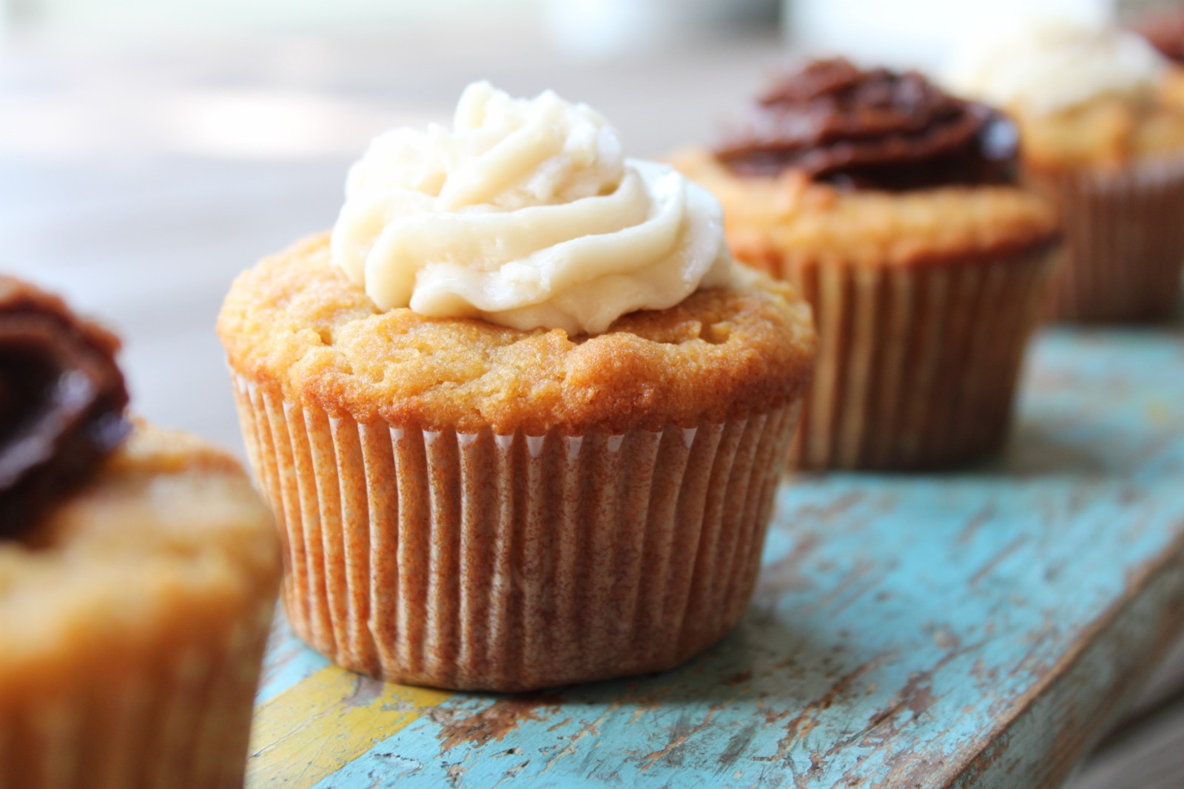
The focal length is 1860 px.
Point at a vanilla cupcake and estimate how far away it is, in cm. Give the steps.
Position in the image: (516, 404)
Opposite edges: (497, 92), (536, 684)
Apparent span = sqrt((536 - 497)^2 + (684 - 92)^2) = 593 px
Real span ≈ 7.2 cm
Distance from the camera = focal length * real span / apparent span = 1860 * 7.2 / 593 = 22.6 cm
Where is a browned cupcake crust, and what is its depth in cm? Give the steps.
Position in the image: (512, 363)
Opposite edges: (223, 339), (810, 368)
Apparent span = sqrt((810 - 223)^2 + (368 - 339)^2) = 588 px
Real span ≈ 6.9 cm
Distance from the camera = focal length * real span / apparent span = 1860 * 6.9 / 588 = 21.8 cm
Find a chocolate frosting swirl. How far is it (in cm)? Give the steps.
Position in the image: (872, 131)
Opposite edges: (739, 126), (1016, 143)
Apparent span = sqrt((1016 - 739)^2 + (143 - 126)^2) = 278 px
Real span ≈ 4.7 cm
Distance from the camera = focal length * real span / apparent span = 1860 * 4.7 / 278 = 31.4 cm
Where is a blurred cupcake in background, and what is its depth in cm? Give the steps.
Position in the image: (892, 258)
Opposite edges: (821, 63), (963, 461)
Apparent span = sqrt((963 - 821)^2 + (461 - 63)^2) = 423 px
Real span ≈ 7.0 cm
Distance from the camera = focal length * real span / apparent span = 1860 * 7.0 / 423 = 30.8 cm
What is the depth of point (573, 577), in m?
0.22
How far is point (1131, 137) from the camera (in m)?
0.37
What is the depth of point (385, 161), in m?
0.23
